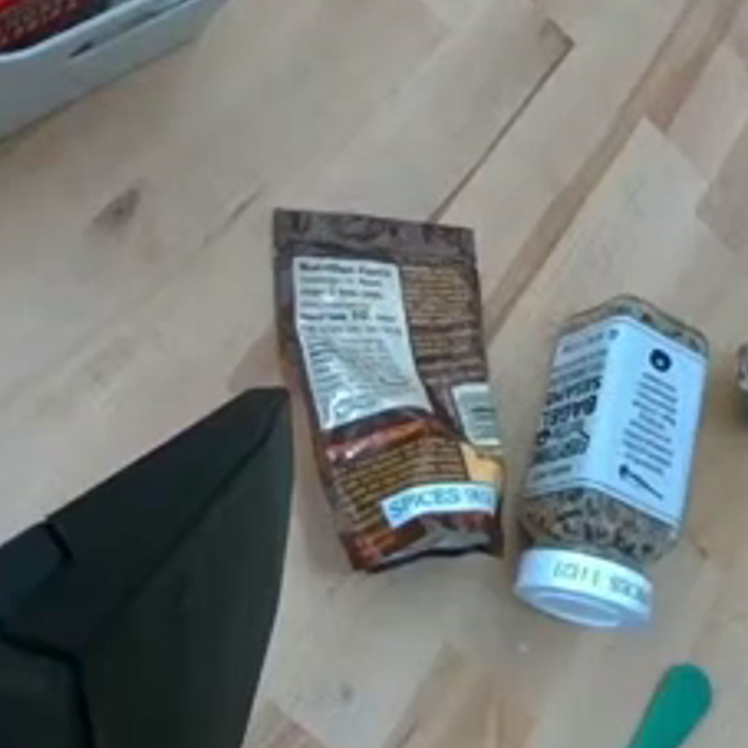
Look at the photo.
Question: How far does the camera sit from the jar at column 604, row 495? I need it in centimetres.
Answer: Roughly 34.6 cm.

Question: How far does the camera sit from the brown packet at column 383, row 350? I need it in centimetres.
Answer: Roughly 36.2 cm.

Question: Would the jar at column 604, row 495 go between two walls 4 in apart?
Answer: Yes

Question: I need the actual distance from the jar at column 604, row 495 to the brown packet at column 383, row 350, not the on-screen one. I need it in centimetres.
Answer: My estimate is 8.7 cm.

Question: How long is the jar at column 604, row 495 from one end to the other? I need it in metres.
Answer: It's 0.112 m long.

